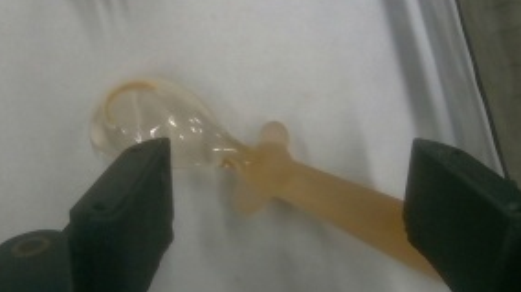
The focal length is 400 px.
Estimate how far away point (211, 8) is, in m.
0.126
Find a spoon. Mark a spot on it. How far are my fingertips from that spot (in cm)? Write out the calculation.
Where the fingertips would meet: at (283, 168), depth ≈ 11.2 cm
Spoon: at (149, 109), depth ≈ 12.1 cm
Forward = object depth - fingertip depth = 12.1 - 11.2 = 0.9 cm
Right of the fingertips ≈ -4.0 cm
Down from the fingertips ≈ -1.7 cm
Straight-line distance = sqrt(forward^2 + right^2 + down^2) = sqrt(0.9^2 + (-4.0)^2 + (-1.7)^2) = 4.4 cm
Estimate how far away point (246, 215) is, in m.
0.120
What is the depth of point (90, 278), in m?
0.066
